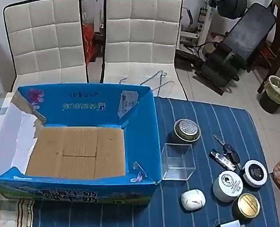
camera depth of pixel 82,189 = 39.8 cm
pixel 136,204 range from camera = 46.7 cm
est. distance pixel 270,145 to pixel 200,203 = 146.8 cm
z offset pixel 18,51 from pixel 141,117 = 57.6 cm
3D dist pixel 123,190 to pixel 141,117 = 19.8 cm
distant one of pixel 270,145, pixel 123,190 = pixel 270,145
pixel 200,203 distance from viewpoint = 48.0 cm
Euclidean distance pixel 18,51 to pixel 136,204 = 107.9 cm
